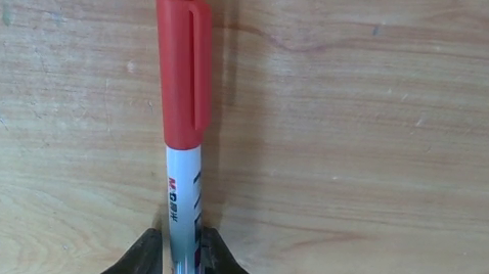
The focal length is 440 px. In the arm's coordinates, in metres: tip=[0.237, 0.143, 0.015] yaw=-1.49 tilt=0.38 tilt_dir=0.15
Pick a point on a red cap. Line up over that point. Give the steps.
Red cap: pixel (180, 5)
Spot straight below the gripper: (181, 238)
Gap right in the image ~ 0.002 m
Gap up in the image ~ 0.075 m
Image right, in the arm's axes = (cos(yaw), sin(yaw)) = (cos(-1.49), sin(-1.49)) = (0.081, -0.997)
Image up, in the arm's axes = (-sin(yaw), cos(yaw)) = (0.997, 0.081)
Move = gap right * image right + gap up * image up = 0.002 * (0.081, -0.997) + 0.075 * (0.997, 0.081) = (0.075, 0.004) m
New position = tip + move = (0.237, 0.143) + (0.075, 0.004) = (0.312, 0.147) m
Length of the move = sqrt(0.075**2 + 0.004**2) = 0.075 m
Lined up already (within 0.02 m)? 0.075 >= 0.02, so no
